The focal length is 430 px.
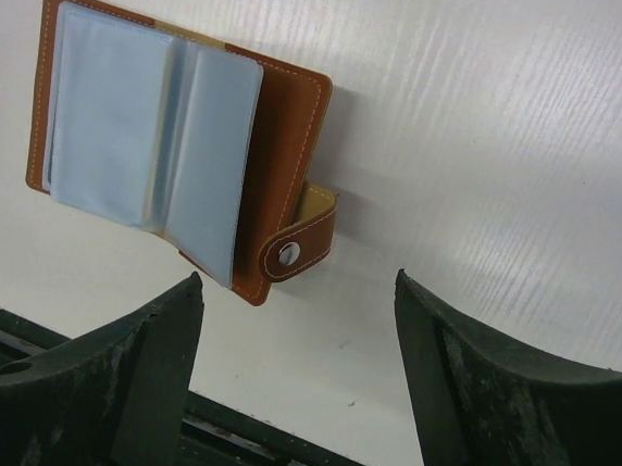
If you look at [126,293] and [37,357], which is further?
[126,293]

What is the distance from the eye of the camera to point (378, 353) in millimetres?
221

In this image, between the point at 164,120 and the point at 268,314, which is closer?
the point at 164,120

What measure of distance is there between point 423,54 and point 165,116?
119 millimetres

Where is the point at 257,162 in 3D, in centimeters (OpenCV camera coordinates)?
(-2.2, -2.9, 17.7)

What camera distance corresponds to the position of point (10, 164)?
242 millimetres

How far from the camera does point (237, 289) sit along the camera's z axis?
0.644 feet

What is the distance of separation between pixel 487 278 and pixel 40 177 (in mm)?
237

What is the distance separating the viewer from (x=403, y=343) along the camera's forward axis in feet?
0.440

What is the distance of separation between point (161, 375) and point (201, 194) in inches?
3.92

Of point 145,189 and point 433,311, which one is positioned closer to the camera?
point 433,311

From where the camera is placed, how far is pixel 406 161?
0.634 ft

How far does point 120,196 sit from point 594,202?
22.0cm

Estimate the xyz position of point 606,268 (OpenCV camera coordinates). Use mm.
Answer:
(131, 16, 186)

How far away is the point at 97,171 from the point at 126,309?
0.276 feet

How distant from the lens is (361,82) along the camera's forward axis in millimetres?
189

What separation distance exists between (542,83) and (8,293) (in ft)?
1.045

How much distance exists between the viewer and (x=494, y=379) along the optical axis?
0.220 ft

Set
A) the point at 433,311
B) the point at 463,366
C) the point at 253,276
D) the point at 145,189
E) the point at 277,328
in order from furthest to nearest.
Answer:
1. the point at 277,328
2. the point at 145,189
3. the point at 253,276
4. the point at 433,311
5. the point at 463,366

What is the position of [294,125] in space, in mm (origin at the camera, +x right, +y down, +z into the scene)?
(-7, -43, 170)

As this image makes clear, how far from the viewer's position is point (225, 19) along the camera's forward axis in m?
0.195

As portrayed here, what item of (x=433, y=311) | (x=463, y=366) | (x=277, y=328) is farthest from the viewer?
(x=277, y=328)

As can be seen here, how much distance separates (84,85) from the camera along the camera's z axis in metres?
0.203
